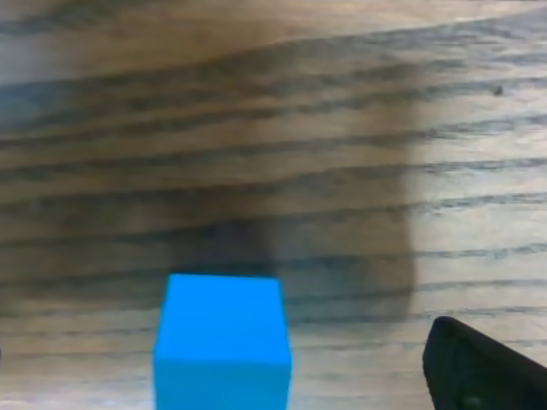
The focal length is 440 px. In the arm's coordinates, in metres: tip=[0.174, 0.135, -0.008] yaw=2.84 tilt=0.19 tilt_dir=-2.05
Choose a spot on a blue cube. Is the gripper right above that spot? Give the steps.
Blue cube: at (221, 347)
Going straight down, the gripper lands at: (213, 334)
Error right in the image ≈ 0.002 m
Error up in the image ≈ 0.008 m (as if seen from straight overhead; perspective puts the point's pixel below the landing spot)
Image right, in the arm's axes = (cos(yaw), sin(yaw)) = (cos(2.84), sin(2.84)) = (-0.955, 0.297)
Image up, in the arm's axes = (-sin(yaw), cos(yaw)) = (-0.297, -0.955)
Move = error right * image right + error up * image up = 0.002 * (-0.955, 0.297) + 0.008 * (-0.297, -0.955) = (-0.004, -0.007) m
New position = tip + move = (0.174, 0.135) + (-0.004, -0.007) = (0.170, 0.128) m
Length of the move = sqrt((-0.004)^2 + (-0.007)^2) = 0.008 m
Lined up (within 0.02 m)? 0.008 < 0.02, so yes
